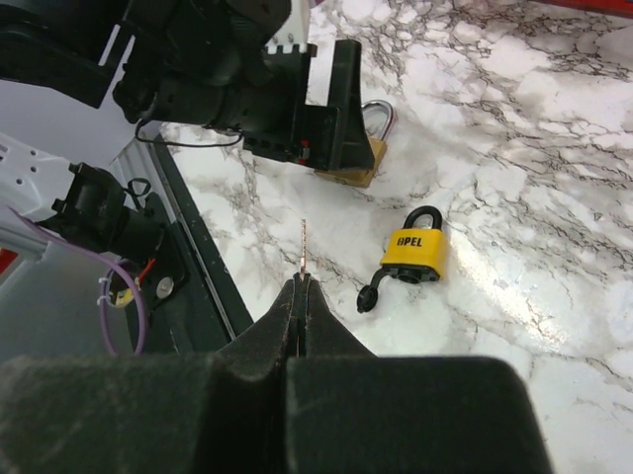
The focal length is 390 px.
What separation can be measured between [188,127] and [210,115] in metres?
0.401

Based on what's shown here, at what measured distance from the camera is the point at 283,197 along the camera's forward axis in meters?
0.448

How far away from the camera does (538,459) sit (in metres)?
0.029

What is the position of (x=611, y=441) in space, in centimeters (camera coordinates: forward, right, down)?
(22.2, 16.9, 11.7)

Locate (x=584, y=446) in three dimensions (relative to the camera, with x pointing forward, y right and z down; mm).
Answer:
(227, 157, 123)

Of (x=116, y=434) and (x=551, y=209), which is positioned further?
(x=551, y=209)

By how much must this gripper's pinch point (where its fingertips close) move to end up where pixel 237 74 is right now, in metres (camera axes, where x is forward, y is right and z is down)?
(0.089, -0.044, -0.121)

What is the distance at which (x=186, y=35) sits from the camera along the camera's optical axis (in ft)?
0.695

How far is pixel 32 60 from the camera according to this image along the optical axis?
8.30 inches

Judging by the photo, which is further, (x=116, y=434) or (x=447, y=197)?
(x=447, y=197)

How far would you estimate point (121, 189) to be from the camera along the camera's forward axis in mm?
471

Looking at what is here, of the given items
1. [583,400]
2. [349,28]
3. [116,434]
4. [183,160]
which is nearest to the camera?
[116,434]

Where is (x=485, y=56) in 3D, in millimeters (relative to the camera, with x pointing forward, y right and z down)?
(378, 163, -179)

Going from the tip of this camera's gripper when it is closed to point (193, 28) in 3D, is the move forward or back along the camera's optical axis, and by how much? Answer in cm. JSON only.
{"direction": "forward", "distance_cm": 5.8}

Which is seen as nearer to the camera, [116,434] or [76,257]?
[116,434]

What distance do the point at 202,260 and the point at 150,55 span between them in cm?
29.0

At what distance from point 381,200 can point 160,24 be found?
23.5 centimetres

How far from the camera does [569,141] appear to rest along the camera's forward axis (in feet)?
0.992

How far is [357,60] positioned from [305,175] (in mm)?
170

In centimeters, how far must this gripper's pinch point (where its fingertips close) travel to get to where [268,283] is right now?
26.4

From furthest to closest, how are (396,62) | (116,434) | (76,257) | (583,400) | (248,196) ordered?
(76,257) → (248,196) → (396,62) → (583,400) → (116,434)

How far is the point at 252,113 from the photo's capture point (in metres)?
0.289

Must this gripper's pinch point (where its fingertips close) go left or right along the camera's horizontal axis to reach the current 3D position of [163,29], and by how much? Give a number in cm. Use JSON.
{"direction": "left", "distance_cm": 8.0}

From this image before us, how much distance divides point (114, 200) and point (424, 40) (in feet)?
1.319

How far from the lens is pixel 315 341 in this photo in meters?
0.087

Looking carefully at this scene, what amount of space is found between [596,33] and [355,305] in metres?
0.311

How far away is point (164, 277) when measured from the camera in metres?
0.494
